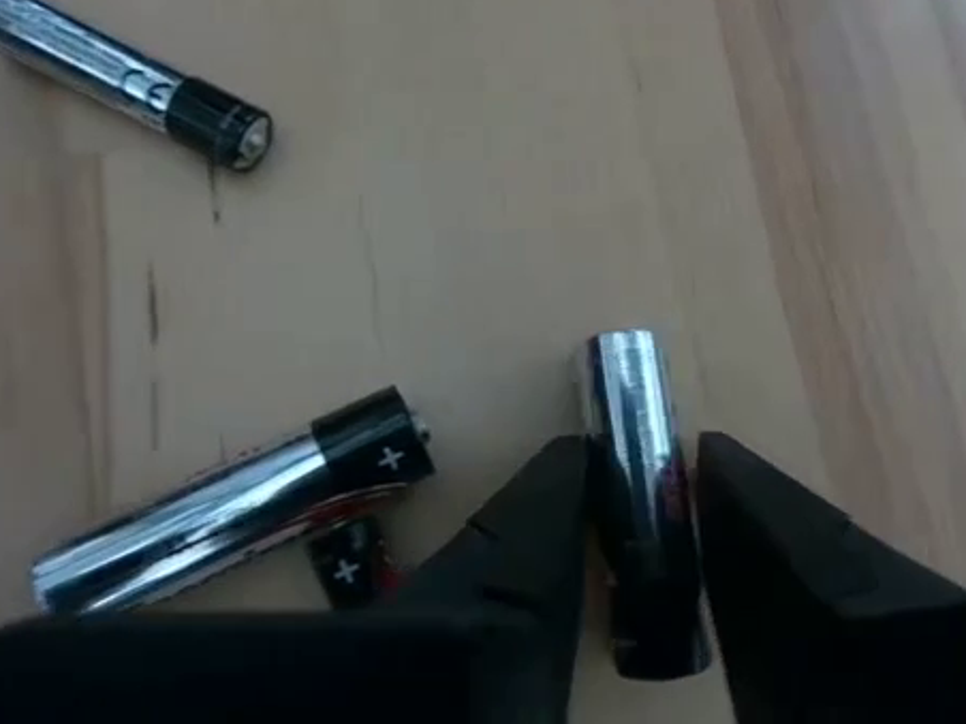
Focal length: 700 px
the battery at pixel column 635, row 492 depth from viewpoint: 8.9 centimetres
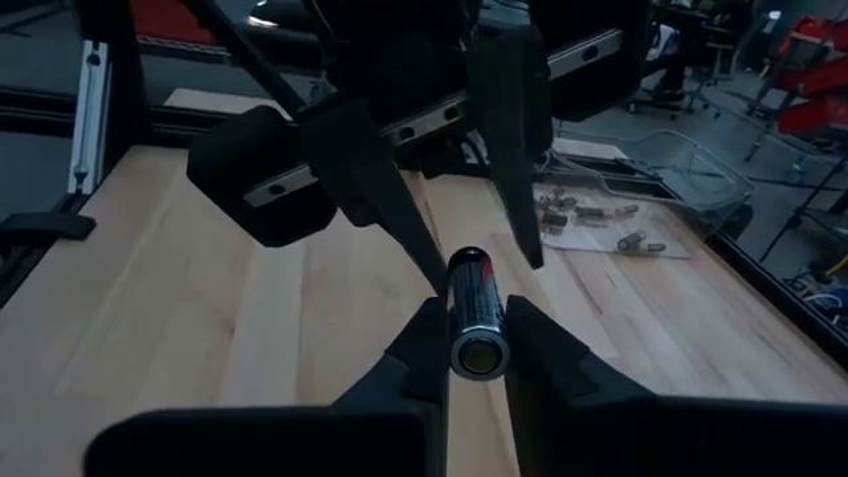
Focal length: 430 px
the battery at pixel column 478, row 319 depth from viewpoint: 9.2 centimetres
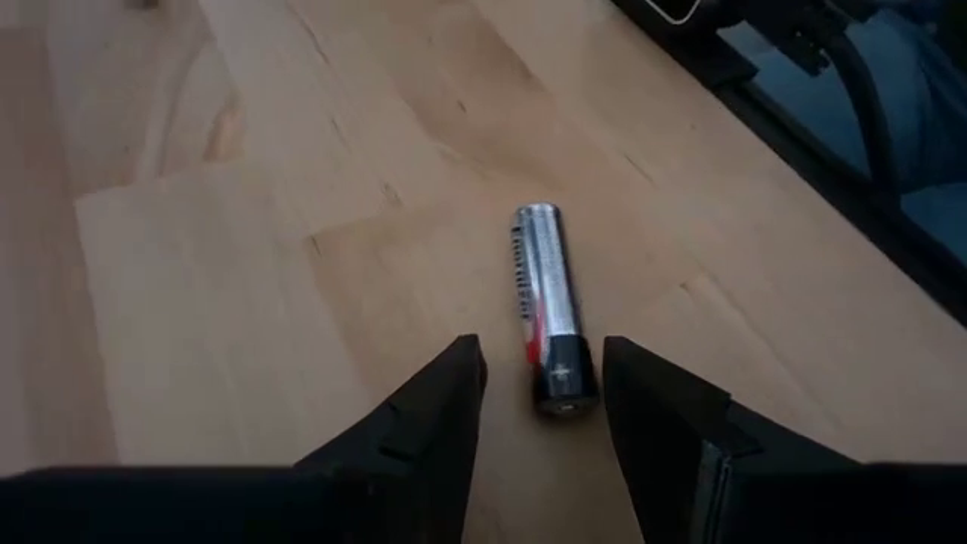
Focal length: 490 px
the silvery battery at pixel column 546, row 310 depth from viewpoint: 10.9 centimetres
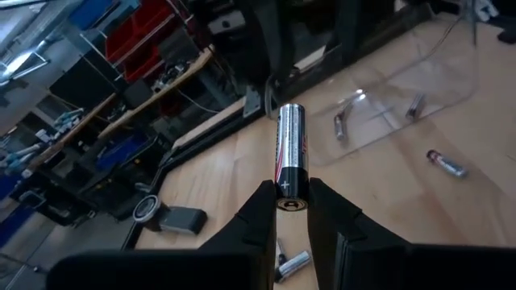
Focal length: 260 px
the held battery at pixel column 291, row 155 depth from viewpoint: 10.7 centimetres
